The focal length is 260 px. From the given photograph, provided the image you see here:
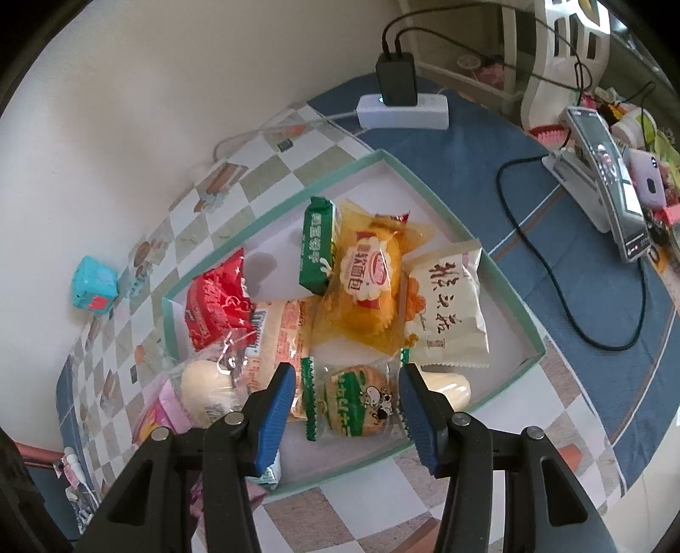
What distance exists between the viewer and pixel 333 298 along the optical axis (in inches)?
6.63

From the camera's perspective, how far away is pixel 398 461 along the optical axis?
0.160 m

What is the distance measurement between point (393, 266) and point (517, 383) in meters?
0.126

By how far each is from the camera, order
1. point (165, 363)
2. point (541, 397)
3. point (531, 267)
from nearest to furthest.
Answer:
point (541, 397) → point (531, 267) → point (165, 363)

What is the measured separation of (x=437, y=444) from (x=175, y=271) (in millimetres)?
348

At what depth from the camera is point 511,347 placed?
0.160 metres

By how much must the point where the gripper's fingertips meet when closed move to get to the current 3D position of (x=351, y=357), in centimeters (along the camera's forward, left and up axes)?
(6.5, -0.4, -0.7)

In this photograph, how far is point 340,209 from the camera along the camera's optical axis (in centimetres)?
19.1

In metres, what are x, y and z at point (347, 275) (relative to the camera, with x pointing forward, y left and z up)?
(0.162, -0.002, 0.015)

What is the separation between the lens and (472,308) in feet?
0.495

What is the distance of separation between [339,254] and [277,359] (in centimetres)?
8.4

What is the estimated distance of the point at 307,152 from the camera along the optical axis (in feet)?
0.949

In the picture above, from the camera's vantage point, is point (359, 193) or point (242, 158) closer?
point (359, 193)

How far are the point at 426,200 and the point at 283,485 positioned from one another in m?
0.263

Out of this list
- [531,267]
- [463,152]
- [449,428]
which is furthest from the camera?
[463,152]

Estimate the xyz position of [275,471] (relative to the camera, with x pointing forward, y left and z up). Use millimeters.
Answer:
(165, 53, -132)

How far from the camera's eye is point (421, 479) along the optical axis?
5.94 inches

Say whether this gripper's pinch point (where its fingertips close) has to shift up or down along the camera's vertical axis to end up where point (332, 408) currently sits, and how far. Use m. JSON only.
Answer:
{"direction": "down", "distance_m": 0.035}

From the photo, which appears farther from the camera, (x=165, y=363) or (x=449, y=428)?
(x=165, y=363)

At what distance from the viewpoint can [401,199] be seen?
0.735 feet

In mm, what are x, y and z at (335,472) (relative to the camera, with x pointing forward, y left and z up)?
(164, 7, -128)

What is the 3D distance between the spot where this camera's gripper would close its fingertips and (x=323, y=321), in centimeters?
6.0

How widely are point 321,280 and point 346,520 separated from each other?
19.0 centimetres

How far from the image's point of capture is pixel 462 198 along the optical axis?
0.212 meters

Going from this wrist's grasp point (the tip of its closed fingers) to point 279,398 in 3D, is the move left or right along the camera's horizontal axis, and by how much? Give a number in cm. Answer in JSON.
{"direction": "left", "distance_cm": 2.4}

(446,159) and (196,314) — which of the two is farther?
(446,159)

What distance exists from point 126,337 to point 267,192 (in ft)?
0.995
